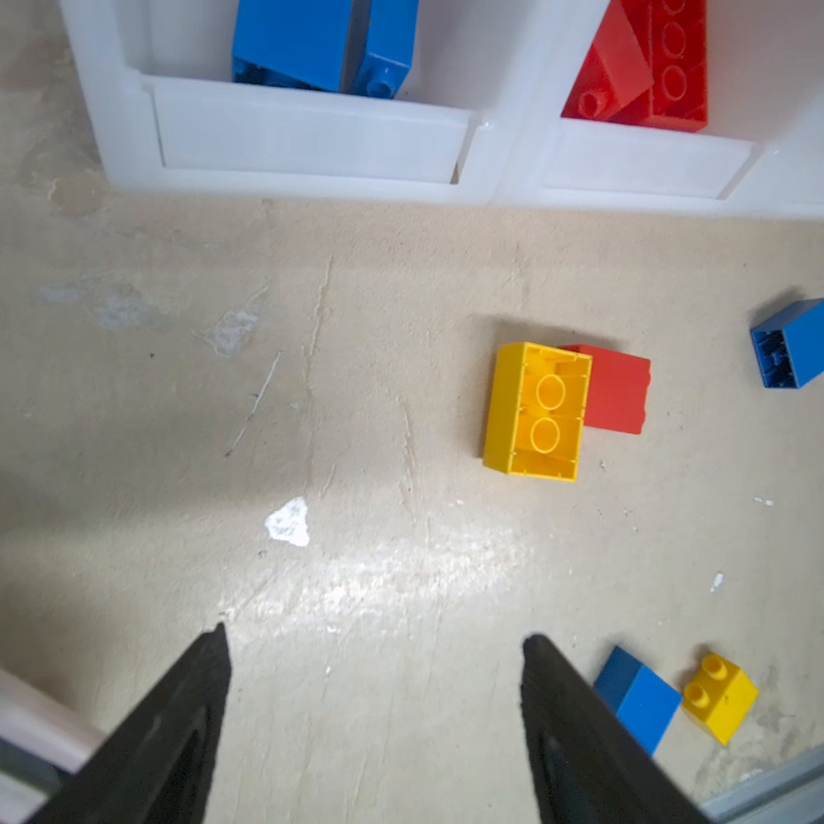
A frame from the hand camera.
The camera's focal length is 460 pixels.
[request] If paper is unrolled rightward across the image from beyond both, which of the blue lego located at [800, 348] or the red lego located at [621, 373] vanishes under it first?
[reply] The red lego.
[request] From the viewpoint of someone looking back toward the camera, is the red lego located at [621, 373] right of the blue lego located at [800, 348]?
[reply] Yes.
[request] Would shifting the gripper to the left, as the camera sees it, shrink its sideways misalignment with the yellow brick located at [539, 387]?
[reply] No.
[request] Answer true or false: in the wrist camera view, the gripper is to the right of the yellow brick located at [539, 387].
[reply] False.
